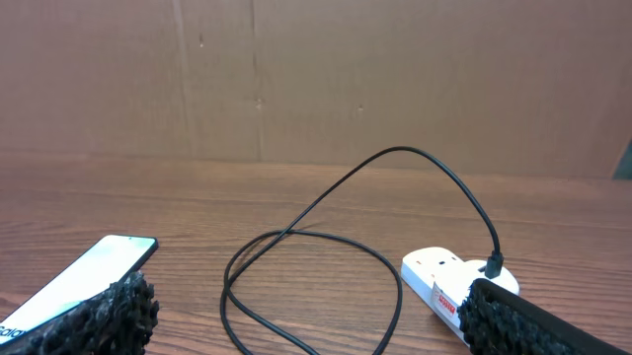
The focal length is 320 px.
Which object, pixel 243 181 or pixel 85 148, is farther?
pixel 85 148

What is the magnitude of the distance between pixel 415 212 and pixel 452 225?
0.055 m

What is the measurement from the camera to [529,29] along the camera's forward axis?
19.98 inches

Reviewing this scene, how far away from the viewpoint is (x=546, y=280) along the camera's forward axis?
1.154 ft

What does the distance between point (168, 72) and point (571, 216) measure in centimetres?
71.6

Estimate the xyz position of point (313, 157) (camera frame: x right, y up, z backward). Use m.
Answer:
(0.001, 0.038, -0.639)

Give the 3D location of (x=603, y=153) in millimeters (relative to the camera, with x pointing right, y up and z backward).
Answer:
(524, 41, -573)

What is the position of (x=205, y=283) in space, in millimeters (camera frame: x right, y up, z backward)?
(-117, -117, -348)

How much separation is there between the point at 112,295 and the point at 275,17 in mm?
555

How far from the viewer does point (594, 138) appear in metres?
0.564

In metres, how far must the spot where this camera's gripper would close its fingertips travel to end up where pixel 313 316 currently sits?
0.237

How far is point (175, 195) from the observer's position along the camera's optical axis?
20.52 inches

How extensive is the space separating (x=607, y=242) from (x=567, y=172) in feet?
0.729

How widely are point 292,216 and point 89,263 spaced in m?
0.253

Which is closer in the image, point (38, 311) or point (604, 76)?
point (38, 311)

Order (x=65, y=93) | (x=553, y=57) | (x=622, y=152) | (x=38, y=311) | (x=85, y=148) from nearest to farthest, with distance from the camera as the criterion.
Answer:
(x=38, y=311)
(x=553, y=57)
(x=622, y=152)
(x=65, y=93)
(x=85, y=148)

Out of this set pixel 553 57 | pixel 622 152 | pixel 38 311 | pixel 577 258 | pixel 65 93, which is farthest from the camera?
pixel 65 93

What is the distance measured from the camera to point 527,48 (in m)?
0.519

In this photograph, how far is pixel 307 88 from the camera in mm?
586

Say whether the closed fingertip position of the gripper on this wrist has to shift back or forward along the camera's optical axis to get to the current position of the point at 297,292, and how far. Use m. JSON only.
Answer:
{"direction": "forward", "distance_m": 0.242}

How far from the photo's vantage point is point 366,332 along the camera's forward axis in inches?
11.53

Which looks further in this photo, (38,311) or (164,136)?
(164,136)

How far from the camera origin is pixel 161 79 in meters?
0.609

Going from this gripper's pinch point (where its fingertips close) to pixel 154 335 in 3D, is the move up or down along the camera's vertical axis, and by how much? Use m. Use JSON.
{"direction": "down", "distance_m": 0.110}

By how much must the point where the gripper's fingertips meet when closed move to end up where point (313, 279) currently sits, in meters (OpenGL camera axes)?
(0.001, -0.079, -0.258)

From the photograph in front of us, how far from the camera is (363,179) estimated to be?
57.7 centimetres

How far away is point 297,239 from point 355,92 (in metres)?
0.299
